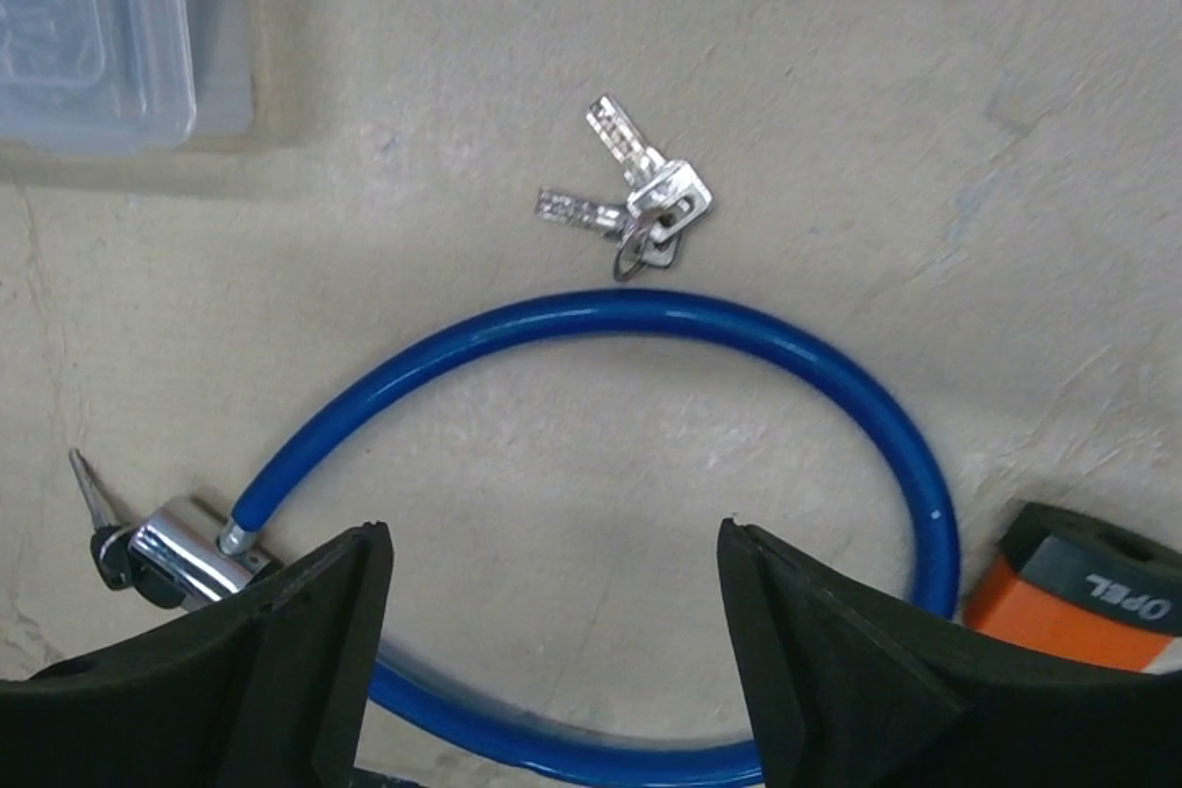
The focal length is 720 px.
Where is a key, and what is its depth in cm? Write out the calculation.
Location: (670, 192)
Edges: (593, 106), (689, 224)
Span in pixels = sqrt((689 - 593)**2 + (224 - 106)**2) = 152 px
Real span ~ 4.0 cm
Distance = focal length * real span / span in pixels = 720 * 4.0 / 152 = 18.9 cm
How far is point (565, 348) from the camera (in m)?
0.208
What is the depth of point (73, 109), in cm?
17.3
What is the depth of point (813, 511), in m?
0.208
